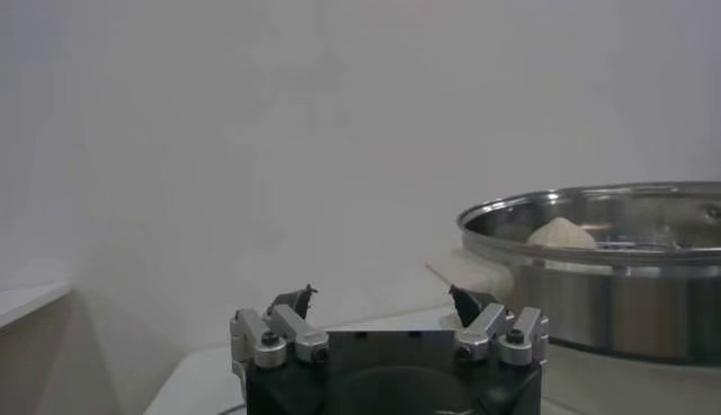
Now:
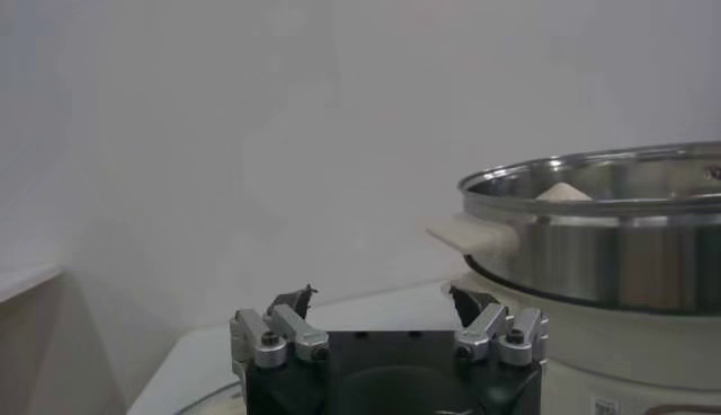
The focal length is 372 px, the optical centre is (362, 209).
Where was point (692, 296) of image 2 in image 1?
[686, 346]
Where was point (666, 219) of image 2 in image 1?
[658, 270]
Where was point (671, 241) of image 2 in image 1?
[663, 292]
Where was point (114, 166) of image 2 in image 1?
[123, 188]
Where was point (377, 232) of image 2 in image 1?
[380, 256]
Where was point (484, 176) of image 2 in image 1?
[483, 209]
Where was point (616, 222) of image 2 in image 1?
[610, 271]
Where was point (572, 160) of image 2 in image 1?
[571, 194]
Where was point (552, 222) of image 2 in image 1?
[547, 266]
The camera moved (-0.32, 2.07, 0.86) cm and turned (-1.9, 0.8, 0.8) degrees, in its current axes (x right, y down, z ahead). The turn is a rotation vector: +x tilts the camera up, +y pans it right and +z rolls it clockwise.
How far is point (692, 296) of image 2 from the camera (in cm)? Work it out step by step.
In image 1: (686, 346)
Lens distortion: small
With the camera's turn undone = (686, 346) rotated by (1.9, -0.8, -0.8) degrees = (675, 326)
Disparity in y = 326 - 296 = 30 px
Pixels from centre = 326 - 209 = 117 px
Depth = (focal length * move down - pixels from centre * move ahead) / disparity = (372 * 2.07 - 117 * 0.86) / 30 = (770.04 - 100.62) / 30 = 669.42 / 30 = 22.3 cm
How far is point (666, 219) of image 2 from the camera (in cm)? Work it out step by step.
In image 1: (658, 270)
Lens distortion: small
With the camera's turn undone = (658, 270) rotated by (1.9, -0.8, -0.8) degrees = (649, 253)
Disparity in y = 253 - 219 = 34 px
Pixels from centre = 253 - 209 = 44 px
Depth = (focal length * move down - pixels from centre * move ahead) / disparity = (372 * 2.07 - 44 * 0.86) / 34 = (770.04 - 37.84) / 34 = 732.2 / 34 = 21.5 cm
